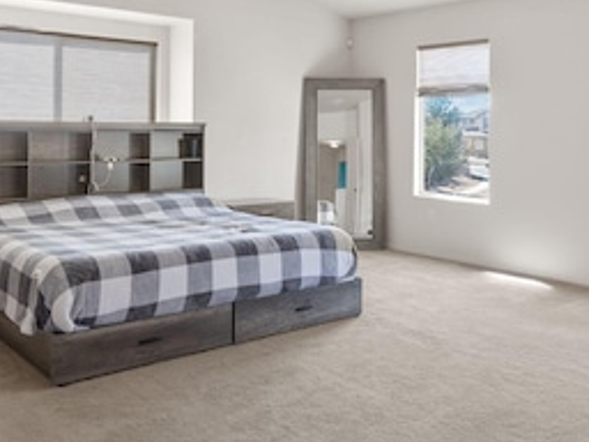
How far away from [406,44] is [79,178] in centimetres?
335

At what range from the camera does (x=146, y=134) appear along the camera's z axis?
6.42 m

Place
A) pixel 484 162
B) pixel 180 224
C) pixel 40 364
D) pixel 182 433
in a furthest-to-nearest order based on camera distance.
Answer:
1. pixel 484 162
2. pixel 180 224
3. pixel 40 364
4. pixel 182 433

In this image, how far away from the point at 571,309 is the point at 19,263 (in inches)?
140

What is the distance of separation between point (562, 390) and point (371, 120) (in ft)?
14.2

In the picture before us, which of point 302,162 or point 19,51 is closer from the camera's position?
point 19,51

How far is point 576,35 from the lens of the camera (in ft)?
18.4

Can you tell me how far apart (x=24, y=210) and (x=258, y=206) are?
198cm

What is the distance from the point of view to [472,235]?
262 inches

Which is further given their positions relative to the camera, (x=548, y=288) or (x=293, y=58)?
(x=293, y=58)

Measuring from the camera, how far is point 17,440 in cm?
313

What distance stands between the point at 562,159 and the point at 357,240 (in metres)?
2.38

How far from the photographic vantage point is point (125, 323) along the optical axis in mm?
3944

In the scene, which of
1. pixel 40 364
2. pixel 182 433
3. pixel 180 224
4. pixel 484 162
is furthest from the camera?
pixel 484 162

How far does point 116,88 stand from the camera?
661 cm

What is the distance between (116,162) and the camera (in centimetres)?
622

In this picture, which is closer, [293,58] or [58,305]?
[58,305]

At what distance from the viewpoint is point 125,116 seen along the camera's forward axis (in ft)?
21.9

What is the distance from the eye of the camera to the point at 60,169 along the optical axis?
6.04 m

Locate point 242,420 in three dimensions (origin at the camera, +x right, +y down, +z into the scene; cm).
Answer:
(-21, 84, 330)

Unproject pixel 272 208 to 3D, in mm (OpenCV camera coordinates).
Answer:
(-180, -136, 6648)

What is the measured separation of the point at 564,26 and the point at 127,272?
4.01 metres

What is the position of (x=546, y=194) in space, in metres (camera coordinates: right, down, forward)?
(2.13, -0.23, 5.97)
